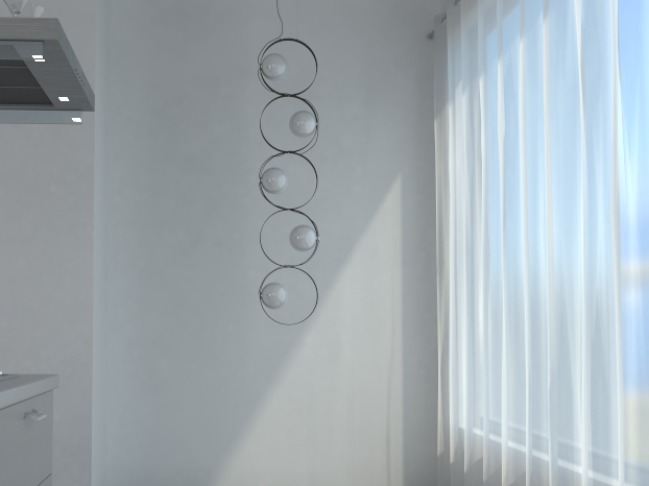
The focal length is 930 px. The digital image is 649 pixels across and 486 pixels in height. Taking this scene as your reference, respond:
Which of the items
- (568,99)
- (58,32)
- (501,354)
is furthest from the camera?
(501,354)

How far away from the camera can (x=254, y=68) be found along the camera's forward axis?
6195 mm

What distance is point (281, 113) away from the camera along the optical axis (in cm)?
619

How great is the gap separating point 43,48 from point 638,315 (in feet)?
7.20

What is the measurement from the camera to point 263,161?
6.15 meters

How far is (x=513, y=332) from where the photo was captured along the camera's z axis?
4553mm

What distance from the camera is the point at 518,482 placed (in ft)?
14.7

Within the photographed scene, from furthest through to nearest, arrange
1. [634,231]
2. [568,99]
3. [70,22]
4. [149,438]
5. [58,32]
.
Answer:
1. [149,438]
2. [70,22]
3. [568,99]
4. [634,231]
5. [58,32]

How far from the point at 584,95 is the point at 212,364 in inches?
125

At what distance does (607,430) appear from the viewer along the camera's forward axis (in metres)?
3.54

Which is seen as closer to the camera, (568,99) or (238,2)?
(568,99)

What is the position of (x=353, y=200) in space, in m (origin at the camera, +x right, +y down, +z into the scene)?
(0.19, -0.28, 6.19)

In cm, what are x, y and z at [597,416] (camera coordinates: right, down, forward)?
(103, 66, 357)

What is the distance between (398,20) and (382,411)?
2.62 m

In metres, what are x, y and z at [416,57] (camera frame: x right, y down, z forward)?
(0.61, -1.24, 6.34)

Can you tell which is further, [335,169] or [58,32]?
[335,169]

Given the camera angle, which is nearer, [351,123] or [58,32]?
[58,32]

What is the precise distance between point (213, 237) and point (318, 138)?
0.97 meters

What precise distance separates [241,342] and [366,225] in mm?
1135

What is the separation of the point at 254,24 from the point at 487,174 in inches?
84.3

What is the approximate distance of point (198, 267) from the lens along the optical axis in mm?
6024

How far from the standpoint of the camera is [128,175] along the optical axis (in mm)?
6025

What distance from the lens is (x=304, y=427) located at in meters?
6.01
